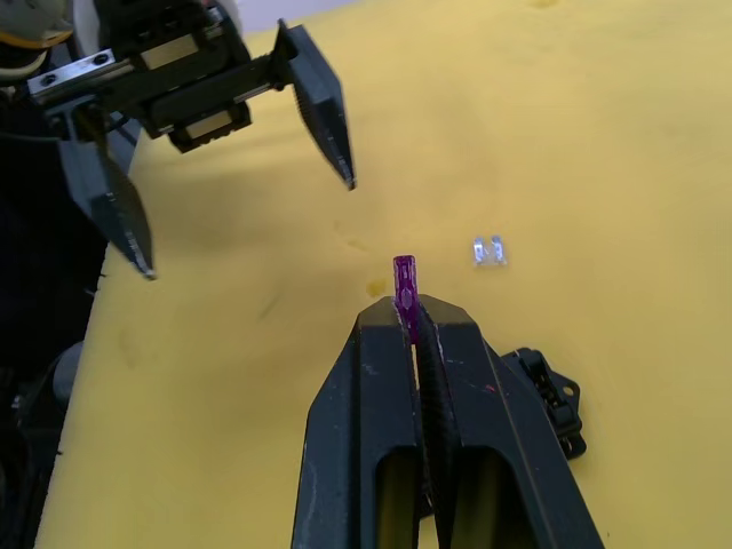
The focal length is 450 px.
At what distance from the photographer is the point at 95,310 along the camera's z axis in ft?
0.97

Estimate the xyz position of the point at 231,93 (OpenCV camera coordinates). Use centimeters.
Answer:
(-5.9, -7.9, 19.2)

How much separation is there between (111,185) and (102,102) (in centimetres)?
3.8

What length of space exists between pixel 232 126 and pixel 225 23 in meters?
0.04

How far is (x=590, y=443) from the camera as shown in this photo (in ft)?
0.66

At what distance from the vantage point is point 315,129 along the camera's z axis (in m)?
0.18

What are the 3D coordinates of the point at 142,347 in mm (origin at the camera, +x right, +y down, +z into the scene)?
(-139, 44, 273)

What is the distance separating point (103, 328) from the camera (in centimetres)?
28.7

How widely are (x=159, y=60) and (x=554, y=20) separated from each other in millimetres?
314

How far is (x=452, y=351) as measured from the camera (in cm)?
7.2

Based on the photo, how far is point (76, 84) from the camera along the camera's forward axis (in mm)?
158

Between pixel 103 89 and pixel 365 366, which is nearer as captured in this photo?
pixel 365 366

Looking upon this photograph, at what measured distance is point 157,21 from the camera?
0.539 feet

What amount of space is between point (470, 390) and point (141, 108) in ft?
0.58

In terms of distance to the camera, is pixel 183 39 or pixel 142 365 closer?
pixel 183 39

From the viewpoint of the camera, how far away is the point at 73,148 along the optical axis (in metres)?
0.15

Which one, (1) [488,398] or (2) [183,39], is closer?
(1) [488,398]

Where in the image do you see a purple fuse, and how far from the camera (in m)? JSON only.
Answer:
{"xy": [405, 286], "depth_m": 0.100}

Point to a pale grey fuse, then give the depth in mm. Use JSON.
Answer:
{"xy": [490, 251], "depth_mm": 256}
